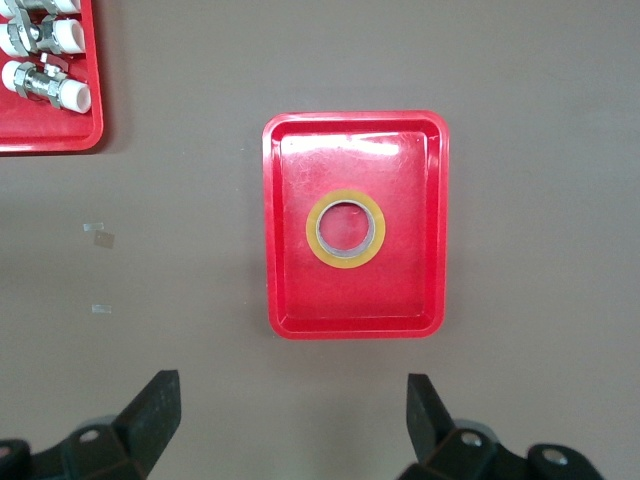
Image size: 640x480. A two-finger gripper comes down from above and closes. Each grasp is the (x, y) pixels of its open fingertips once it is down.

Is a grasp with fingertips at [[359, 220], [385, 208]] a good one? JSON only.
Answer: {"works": true}

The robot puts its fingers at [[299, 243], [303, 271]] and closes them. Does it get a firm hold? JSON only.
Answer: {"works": false, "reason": "slips"}

